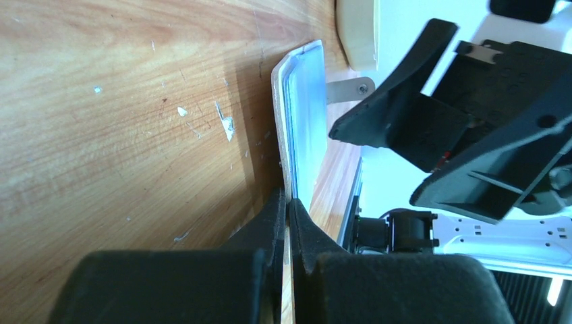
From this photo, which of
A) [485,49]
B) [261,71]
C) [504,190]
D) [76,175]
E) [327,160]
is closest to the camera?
[76,175]

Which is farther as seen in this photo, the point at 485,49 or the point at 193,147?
the point at 485,49

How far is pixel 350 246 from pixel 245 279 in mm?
520

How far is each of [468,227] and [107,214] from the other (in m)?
0.541

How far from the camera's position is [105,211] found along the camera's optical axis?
0.220ft

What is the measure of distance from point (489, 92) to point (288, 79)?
144 millimetres

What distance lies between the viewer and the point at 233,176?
124 mm

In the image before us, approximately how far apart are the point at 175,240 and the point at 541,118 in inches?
7.32

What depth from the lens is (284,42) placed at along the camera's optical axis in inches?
6.99

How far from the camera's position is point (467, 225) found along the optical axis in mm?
482

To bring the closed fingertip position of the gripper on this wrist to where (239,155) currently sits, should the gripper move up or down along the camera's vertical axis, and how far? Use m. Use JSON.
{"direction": "up", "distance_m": 0.023}

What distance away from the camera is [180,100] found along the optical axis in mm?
90

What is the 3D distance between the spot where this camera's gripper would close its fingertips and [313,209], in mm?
124

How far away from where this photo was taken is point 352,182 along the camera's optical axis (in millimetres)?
596

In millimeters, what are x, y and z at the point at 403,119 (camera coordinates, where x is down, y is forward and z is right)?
(-36, 230, 89)

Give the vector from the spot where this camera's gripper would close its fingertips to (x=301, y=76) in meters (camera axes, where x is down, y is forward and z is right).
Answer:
(-0.069, 0.019, 0.007)

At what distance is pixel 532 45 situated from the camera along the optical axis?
0.176 metres

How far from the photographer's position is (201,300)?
32 millimetres

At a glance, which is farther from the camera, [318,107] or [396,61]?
[396,61]

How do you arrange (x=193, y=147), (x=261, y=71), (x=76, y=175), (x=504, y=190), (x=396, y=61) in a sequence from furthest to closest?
(x=396, y=61) > (x=504, y=190) > (x=261, y=71) > (x=193, y=147) > (x=76, y=175)

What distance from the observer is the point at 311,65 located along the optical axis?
0.197m

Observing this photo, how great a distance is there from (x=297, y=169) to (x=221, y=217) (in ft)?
0.173

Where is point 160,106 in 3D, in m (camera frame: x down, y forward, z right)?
(-0.016, 0.082, -0.037)

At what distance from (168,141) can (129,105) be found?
0.016m

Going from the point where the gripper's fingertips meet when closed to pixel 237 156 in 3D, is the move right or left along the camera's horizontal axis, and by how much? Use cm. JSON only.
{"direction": "left", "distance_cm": 2.3}

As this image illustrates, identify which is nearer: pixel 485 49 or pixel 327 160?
pixel 485 49

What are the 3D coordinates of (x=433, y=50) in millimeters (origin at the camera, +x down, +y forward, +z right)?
(-81, 203, 100)
